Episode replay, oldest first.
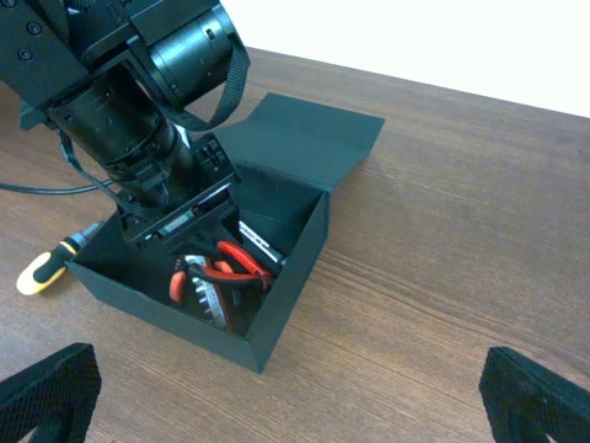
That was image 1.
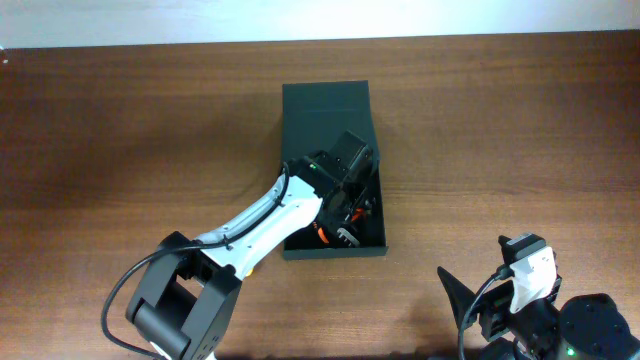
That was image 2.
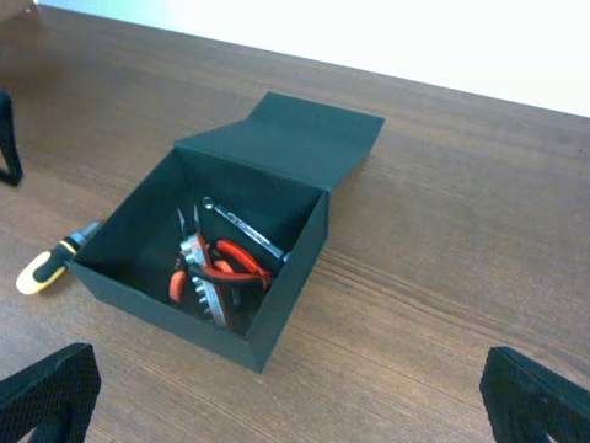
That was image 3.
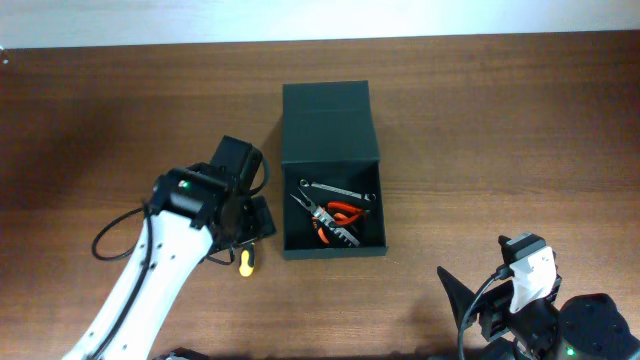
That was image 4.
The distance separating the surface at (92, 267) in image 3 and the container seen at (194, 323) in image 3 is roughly 14.4cm.
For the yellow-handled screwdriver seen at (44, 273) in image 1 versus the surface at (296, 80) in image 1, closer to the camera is the yellow-handled screwdriver seen at (44, 273) in image 1.
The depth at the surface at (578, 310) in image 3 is 41.3cm.
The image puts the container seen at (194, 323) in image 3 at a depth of 34.6cm.
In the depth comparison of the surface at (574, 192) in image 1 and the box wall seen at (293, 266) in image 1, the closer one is the box wall seen at (293, 266) in image 1.
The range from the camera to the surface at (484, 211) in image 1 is 50.1cm.
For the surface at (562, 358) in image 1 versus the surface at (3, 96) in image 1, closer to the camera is the surface at (562, 358) in image 1.
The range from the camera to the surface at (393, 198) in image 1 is 51.7cm.
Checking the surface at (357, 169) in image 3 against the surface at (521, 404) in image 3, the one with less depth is the surface at (521, 404) in image 3.
